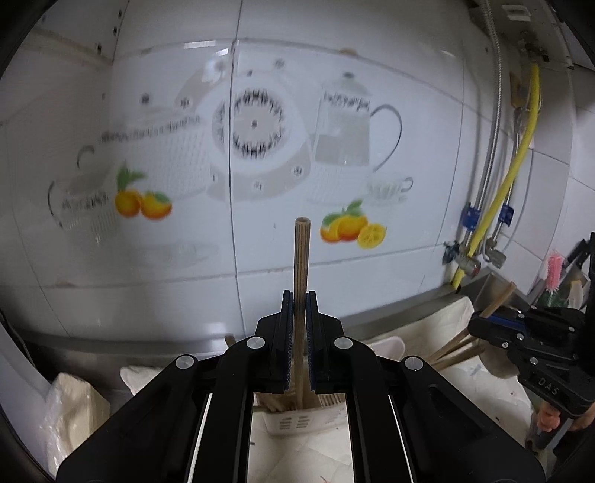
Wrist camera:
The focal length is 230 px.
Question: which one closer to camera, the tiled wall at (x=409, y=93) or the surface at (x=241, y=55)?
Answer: The surface at (x=241, y=55).

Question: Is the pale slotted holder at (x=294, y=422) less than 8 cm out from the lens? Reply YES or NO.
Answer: NO.

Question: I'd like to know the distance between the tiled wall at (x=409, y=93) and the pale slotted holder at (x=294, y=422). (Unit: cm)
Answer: 42.4 cm.

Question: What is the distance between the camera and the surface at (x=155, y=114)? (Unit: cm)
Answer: 15.4 cm.

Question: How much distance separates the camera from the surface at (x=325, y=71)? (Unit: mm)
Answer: 182 mm.

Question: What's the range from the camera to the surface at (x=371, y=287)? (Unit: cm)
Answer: 34.5 cm.

